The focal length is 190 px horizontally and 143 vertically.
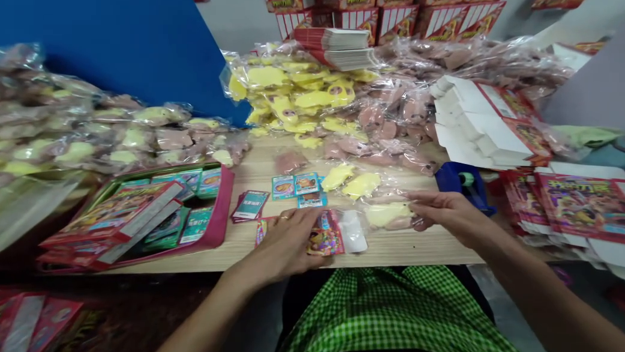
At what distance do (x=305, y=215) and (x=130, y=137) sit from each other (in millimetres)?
592

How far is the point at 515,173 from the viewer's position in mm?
354

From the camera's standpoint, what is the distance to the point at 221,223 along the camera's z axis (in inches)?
16.16

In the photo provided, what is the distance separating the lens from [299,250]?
11.30 inches

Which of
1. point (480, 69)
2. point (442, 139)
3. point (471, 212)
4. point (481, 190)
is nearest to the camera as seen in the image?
point (471, 212)

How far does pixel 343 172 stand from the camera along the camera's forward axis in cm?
44.2

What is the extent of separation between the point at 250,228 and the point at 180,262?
13.2cm

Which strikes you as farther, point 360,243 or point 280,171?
point 280,171

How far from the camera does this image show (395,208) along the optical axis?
0.306m

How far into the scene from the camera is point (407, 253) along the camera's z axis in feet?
1.094

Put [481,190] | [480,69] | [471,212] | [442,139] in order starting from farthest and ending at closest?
1. [480,69]
2. [442,139]
3. [481,190]
4. [471,212]

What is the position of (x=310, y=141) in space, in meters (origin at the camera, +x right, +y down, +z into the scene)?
(-0.006, -0.139, 0.568)

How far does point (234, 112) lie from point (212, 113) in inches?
2.51

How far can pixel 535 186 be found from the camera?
1.064 ft

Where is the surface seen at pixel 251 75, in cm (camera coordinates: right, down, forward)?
(-15.7, -34.2, 48.0)

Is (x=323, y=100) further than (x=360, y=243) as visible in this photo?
Yes

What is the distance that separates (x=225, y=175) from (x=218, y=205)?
3.86 inches

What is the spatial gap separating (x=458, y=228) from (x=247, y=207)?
39.7 centimetres

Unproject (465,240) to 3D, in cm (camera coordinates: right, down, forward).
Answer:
(20.1, 11.2, 23.5)

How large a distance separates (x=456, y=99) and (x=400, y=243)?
0.462m

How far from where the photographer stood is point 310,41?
44.5 centimetres

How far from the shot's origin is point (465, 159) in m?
0.359

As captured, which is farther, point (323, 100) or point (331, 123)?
point (331, 123)
